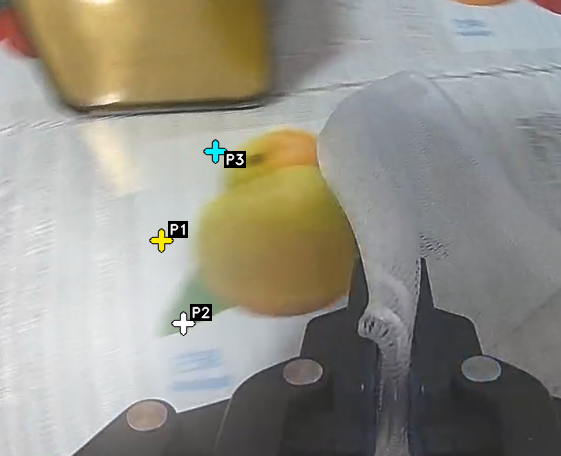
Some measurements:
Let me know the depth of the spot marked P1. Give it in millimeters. 150 millimeters.
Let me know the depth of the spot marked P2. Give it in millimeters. 138 millimeters.
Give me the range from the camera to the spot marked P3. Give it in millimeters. 164 millimeters.
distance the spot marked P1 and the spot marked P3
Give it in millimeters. 36 millimeters.
